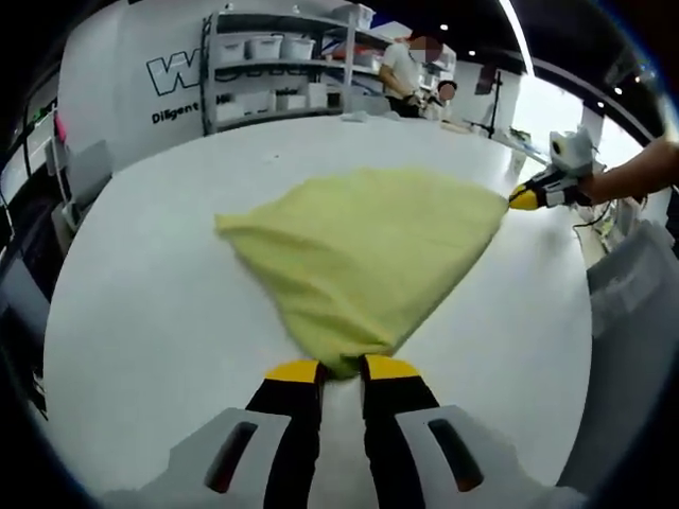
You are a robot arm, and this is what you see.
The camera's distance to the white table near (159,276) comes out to 161 millimeters.
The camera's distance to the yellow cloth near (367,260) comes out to 181 millimeters.
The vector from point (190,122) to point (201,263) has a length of 2522 millimeters.
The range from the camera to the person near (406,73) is 1308 millimeters.
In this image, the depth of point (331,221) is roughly 223 millimeters.
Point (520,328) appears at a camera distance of 140 millimeters.
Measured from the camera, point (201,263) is 179 millimeters away.
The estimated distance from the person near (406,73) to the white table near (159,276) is 1969 millimeters.
